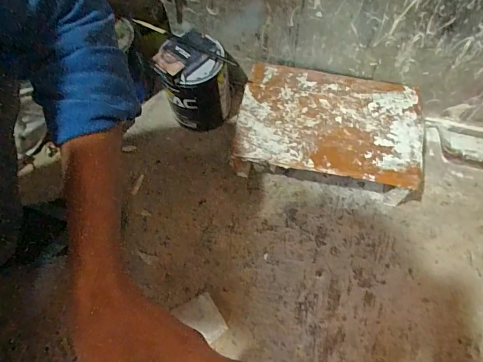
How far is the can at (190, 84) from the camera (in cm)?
62.2
